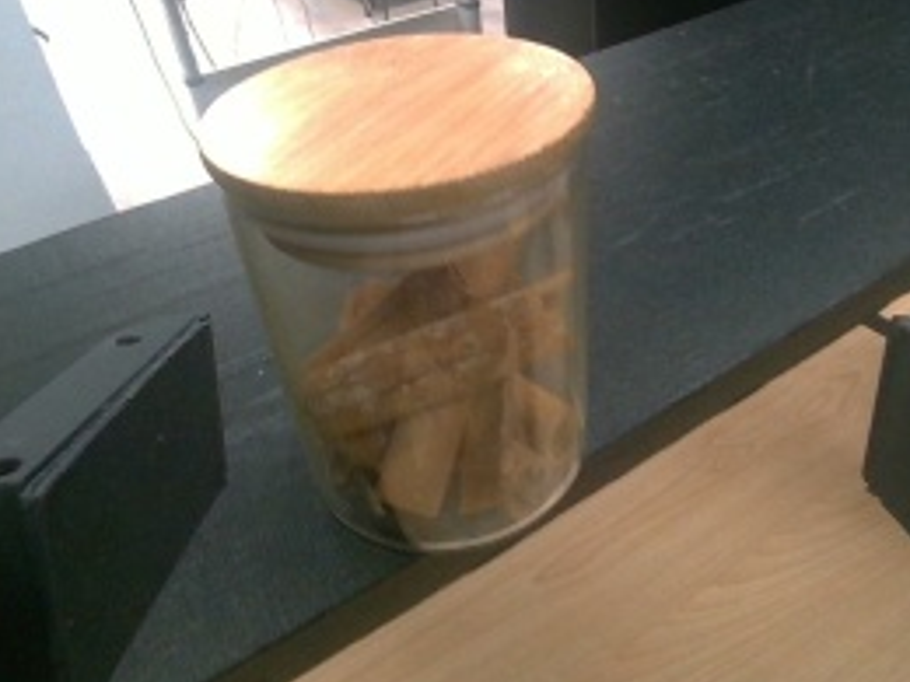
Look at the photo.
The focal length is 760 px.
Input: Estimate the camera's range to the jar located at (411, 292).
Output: Approx. 11.6 cm
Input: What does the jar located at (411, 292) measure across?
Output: Approx. 5.7 cm
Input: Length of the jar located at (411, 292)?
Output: Approx. 10.0 cm
